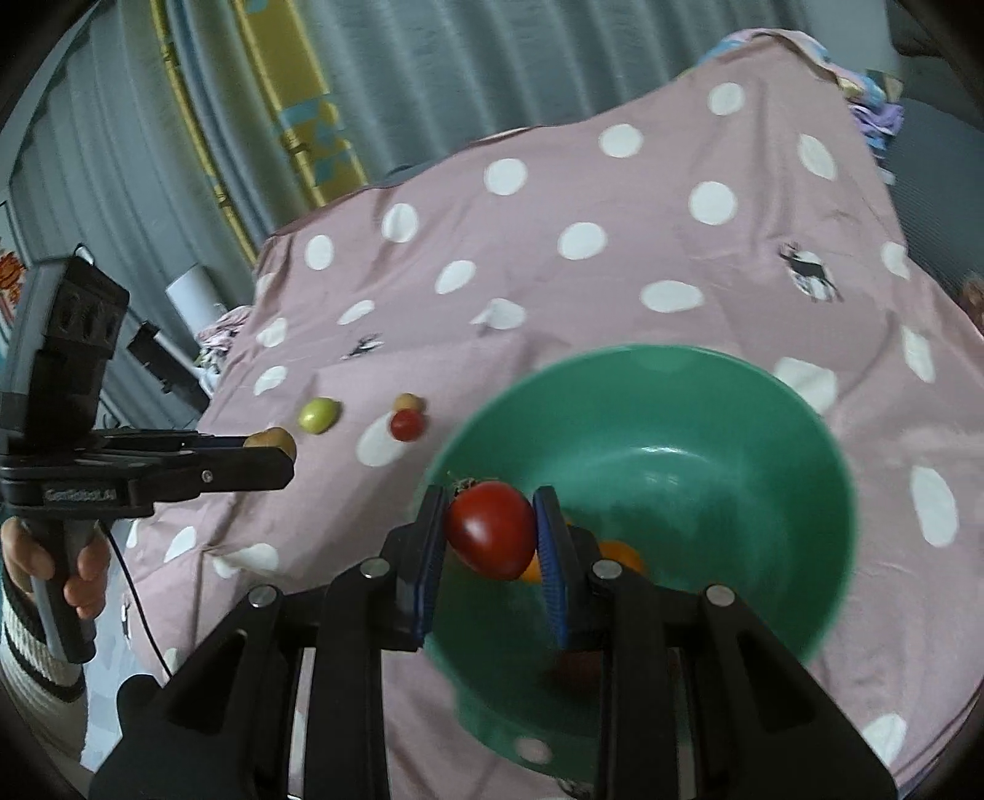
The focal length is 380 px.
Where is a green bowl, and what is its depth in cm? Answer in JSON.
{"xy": [681, 454], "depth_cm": 22.1}
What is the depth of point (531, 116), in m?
0.819
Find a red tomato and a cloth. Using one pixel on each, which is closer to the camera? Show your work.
Red tomato: at (490, 523), depth ≈ 10.5 cm
Cloth: at (647, 220), depth ≈ 45.7 cm
Comparison: 10.5 < 45.7
Answer: red tomato
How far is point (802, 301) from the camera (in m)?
0.301
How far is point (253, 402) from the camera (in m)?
0.516
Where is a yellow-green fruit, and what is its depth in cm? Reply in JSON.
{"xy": [323, 412], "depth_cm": 39.2}
